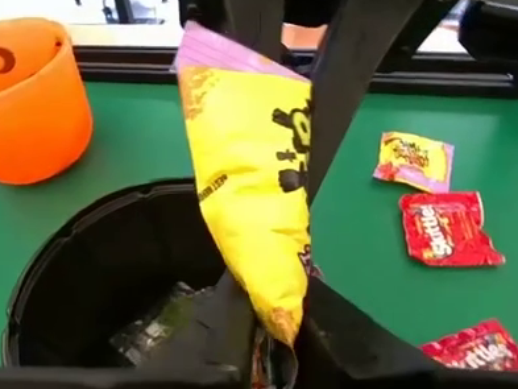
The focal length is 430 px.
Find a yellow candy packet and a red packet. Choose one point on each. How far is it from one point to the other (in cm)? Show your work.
Yellow candy packet: pixel (247, 108), depth ~ 8.9 cm
Red packet: pixel (477, 350), depth ~ 31.2 cm
Gap in the image plane ~ 22.7 cm
Depth gap = 31.2 - 8.9 = 22.3 cm
Total distance = sqrt(gap in the image plane**2 + depth gap**2) = sqrt(22.7**2 + 22.3**2) = 31.8 cm
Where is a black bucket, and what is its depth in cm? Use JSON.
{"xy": [132, 247], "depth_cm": 31.8}
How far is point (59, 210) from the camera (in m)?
0.47
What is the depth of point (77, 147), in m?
0.50
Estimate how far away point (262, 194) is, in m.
0.09
